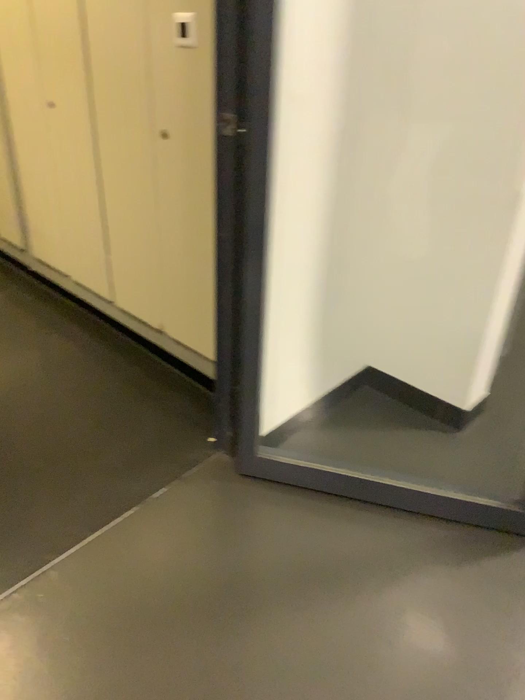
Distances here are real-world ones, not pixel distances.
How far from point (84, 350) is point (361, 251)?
1294mm

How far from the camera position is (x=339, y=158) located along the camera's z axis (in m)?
1.83

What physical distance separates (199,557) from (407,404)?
1095 mm

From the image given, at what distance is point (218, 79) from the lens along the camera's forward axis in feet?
4.70

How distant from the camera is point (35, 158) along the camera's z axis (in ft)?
8.46

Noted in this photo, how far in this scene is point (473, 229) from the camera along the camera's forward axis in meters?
1.90

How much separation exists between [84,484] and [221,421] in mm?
487

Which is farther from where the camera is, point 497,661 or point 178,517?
point 178,517

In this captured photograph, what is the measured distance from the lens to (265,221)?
167 centimetres

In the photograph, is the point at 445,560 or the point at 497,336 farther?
the point at 497,336

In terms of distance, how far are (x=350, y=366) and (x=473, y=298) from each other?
595 mm

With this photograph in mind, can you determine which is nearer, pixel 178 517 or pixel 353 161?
pixel 178 517

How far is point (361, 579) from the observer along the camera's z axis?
1616 millimetres

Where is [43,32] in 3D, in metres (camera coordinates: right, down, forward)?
(-0.82, -1.17, 2.20)

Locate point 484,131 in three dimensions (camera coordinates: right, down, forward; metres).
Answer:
(0.68, -0.64, 1.76)

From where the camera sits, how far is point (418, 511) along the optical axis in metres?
1.82

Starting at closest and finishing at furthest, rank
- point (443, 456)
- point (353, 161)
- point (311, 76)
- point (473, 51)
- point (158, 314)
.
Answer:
point (311, 76) < point (473, 51) < point (353, 161) < point (443, 456) < point (158, 314)

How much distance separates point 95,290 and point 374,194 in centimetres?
130

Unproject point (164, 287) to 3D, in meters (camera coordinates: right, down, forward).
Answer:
(-0.37, -0.21, 2.21)

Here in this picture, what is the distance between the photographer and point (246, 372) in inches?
69.9

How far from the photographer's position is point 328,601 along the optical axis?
155 centimetres

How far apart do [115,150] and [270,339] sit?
917 mm

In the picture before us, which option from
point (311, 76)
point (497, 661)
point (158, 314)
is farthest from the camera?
point (158, 314)
